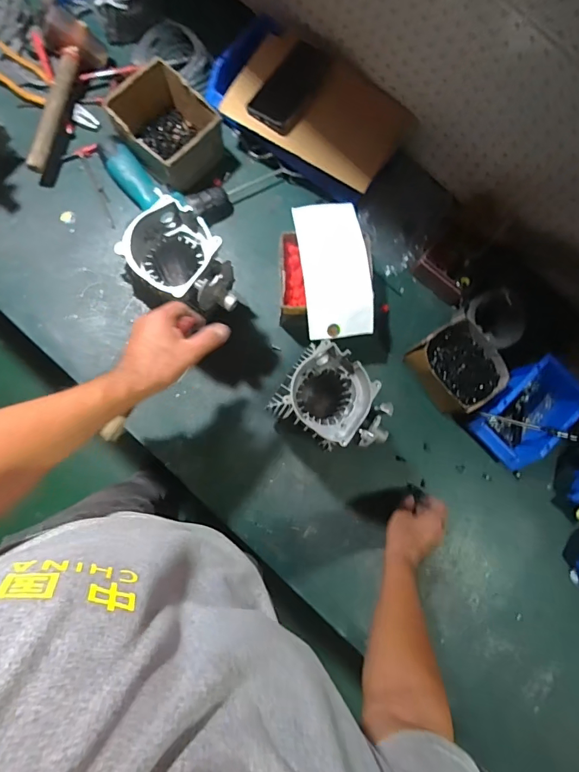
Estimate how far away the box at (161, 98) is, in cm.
74.0
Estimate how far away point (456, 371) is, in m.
0.704
